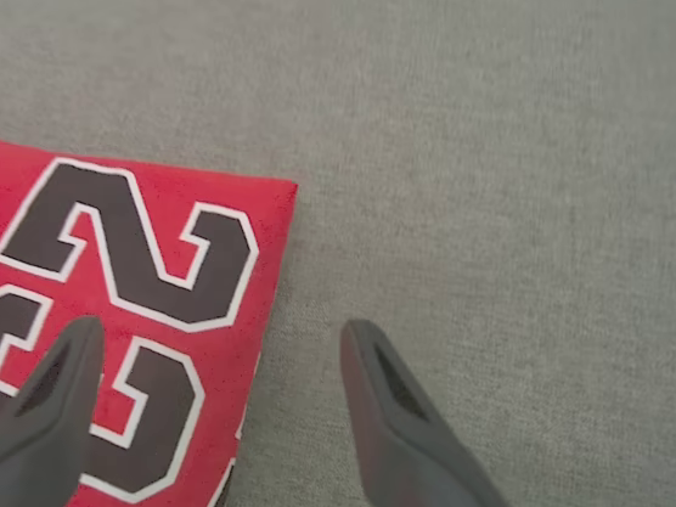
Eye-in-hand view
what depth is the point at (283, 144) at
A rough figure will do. Approximately 25 centimetres
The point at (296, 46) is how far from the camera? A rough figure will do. Approximately 28 centimetres
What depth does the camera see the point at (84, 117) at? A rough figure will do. Approximately 25 centimetres
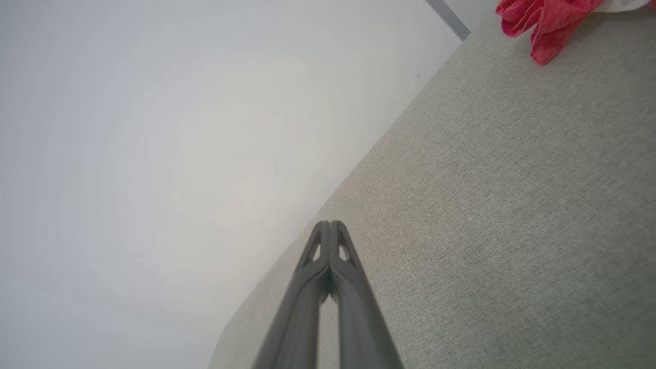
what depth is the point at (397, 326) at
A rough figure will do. Approximately 20 centimetres
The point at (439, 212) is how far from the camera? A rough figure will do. Approximately 22 centimetres
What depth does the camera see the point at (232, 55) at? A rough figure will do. Approximately 47 centimetres
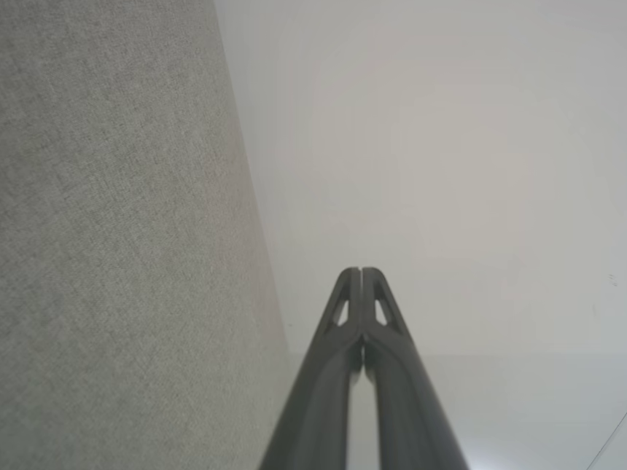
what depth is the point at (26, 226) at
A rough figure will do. Approximately 15 centimetres
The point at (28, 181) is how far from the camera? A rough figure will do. Approximately 15 centimetres
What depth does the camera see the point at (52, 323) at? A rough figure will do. Approximately 16 centimetres
